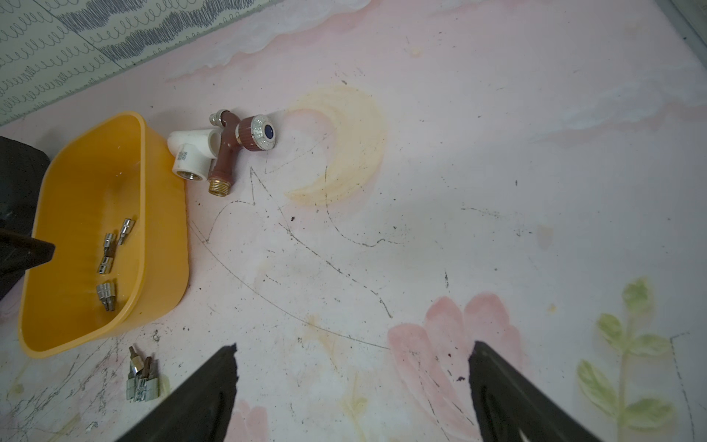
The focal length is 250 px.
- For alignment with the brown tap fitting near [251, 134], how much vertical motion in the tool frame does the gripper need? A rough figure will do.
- 40 millimeters up.
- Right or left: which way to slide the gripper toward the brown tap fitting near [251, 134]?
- Left.
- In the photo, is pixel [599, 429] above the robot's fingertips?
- No.
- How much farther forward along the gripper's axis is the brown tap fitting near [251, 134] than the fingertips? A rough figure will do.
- 226 millimeters.
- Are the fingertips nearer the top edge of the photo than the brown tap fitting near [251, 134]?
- No.
